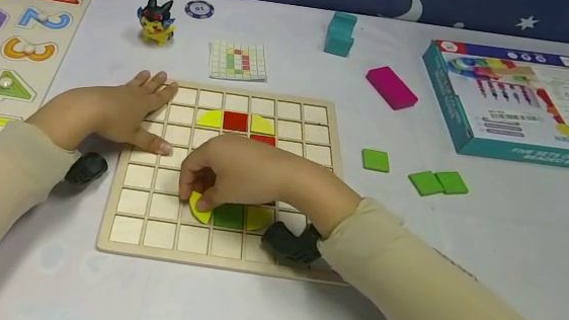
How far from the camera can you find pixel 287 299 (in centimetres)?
43.5

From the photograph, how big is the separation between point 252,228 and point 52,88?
26.6 centimetres

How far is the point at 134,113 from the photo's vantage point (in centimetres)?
43.0

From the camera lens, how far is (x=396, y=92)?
603 millimetres

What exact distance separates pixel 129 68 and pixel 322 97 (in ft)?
0.75

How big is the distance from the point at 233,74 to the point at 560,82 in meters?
0.39

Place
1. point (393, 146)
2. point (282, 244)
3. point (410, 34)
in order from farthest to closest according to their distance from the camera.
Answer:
point (410, 34)
point (393, 146)
point (282, 244)

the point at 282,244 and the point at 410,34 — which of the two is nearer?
the point at 282,244

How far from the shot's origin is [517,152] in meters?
0.58

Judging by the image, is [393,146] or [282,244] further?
[393,146]

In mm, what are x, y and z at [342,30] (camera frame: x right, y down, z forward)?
(75, -186, 637)

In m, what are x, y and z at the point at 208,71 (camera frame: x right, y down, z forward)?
(-0.087, -0.113, 0.558)

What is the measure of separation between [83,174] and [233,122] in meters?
0.18

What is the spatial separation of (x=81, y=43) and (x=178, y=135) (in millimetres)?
184

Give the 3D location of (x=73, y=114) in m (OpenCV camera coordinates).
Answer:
(-0.167, -0.037, 0.364)

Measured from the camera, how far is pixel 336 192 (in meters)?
0.38

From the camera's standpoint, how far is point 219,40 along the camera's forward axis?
596 millimetres

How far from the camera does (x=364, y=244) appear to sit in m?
0.36

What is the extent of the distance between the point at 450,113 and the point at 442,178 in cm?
9.7

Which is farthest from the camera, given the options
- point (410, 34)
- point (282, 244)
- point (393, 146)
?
point (410, 34)

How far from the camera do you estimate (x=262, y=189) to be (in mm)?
382

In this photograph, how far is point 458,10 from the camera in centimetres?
72.6
